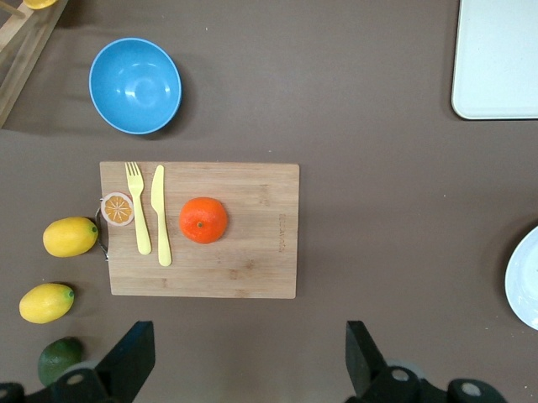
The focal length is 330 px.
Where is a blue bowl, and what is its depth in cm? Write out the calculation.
Position in the image: (135, 81)
Edge pixels: (135, 38), (135, 133)
Size in pixels = 133 - 38 = 95 px
True size: about 13.7 cm
Distance from the camera = focal length * true size / size in pixels = 330 * 13.7 / 95 = 47.6 cm
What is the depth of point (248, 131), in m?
0.538
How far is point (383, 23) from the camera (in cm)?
50.5
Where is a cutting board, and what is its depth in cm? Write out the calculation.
Position in the image: (250, 264)
Edge pixels: (108, 227), (297, 231)
Size in pixels = sqrt((297 - 108)^2 + (231 - 227)^2) = 189 px
True size: about 32.6 cm
Distance from the camera = focal length * true size / size in pixels = 330 * 32.6 / 189 = 56.9 cm
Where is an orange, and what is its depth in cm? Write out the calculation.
Position in the image: (203, 216)
Edge pixels: (179, 220), (227, 220)
Size in pixels = 227 - 179 = 48 px
True size: about 7.4 cm
Distance from the camera = focal length * true size / size in pixels = 330 * 7.4 / 48 = 50.9 cm
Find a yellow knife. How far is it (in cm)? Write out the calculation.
Position in the image: (157, 186)
Edge pixels: (156, 169), (164, 265)
Size in pixels = sqrt((164 - 156)^2 + (265 - 169)^2) = 96 px
True size: about 16.7 cm
Distance from the camera = focal length * true size / size in pixels = 330 * 16.7 / 96 = 57.4 cm
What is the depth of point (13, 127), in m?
0.540
